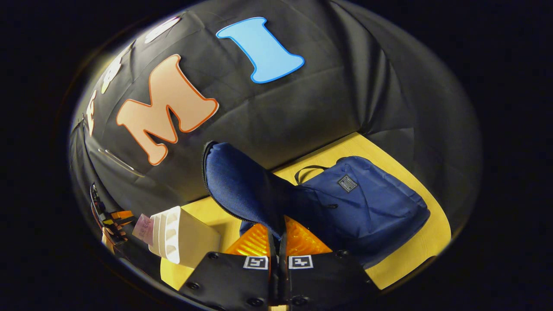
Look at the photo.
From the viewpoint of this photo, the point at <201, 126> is 35.3 centimeters away.
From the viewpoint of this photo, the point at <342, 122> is 43.4 centimeters away.
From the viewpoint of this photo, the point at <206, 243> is 30.3 centimeters away.
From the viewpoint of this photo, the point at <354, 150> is 44.5 centimeters away.
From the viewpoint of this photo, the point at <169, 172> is 42.6 centimeters away.
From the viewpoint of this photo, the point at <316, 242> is 8.2 centimeters away.
